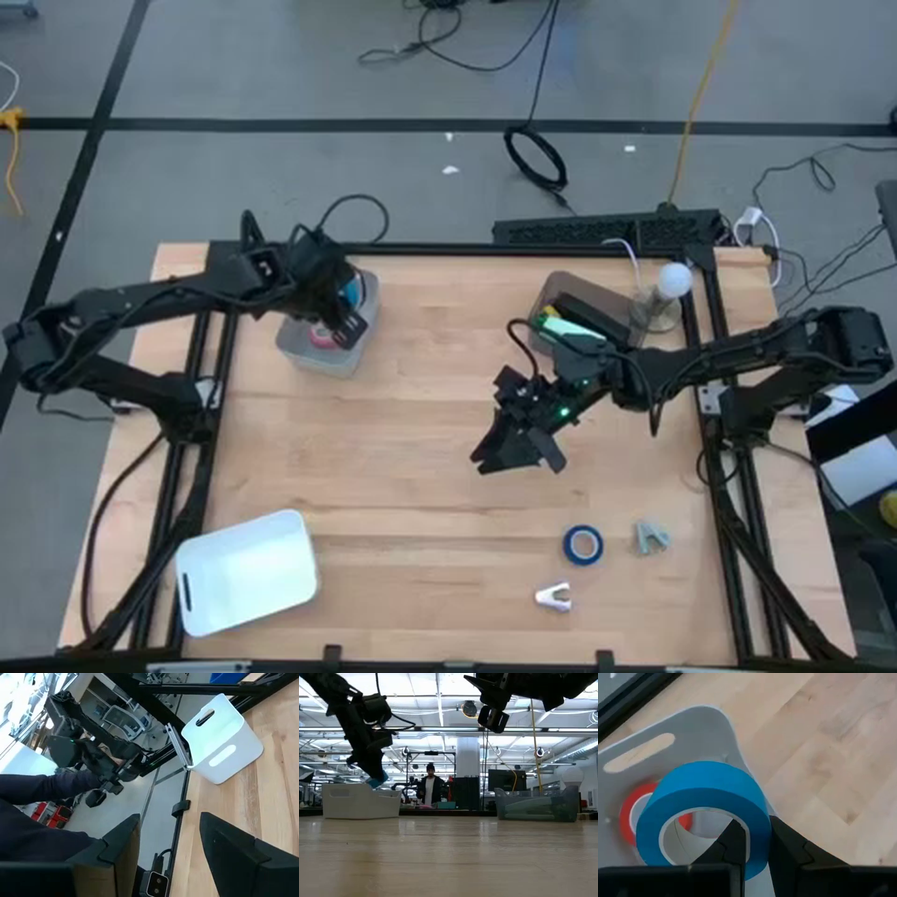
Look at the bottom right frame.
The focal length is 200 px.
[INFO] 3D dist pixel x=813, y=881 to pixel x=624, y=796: 17.9 centimetres
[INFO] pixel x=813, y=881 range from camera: 5.3 centimetres
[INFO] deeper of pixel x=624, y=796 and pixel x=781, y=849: Pixel x=624, y=796
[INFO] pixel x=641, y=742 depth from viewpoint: 14.1 centimetres
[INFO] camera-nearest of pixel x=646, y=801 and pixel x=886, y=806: Pixel x=646, y=801
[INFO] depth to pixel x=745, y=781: 9.5 centimetres
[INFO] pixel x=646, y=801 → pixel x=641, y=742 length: 6.2 centimetres
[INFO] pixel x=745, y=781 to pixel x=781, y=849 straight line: 3.5 centimetres
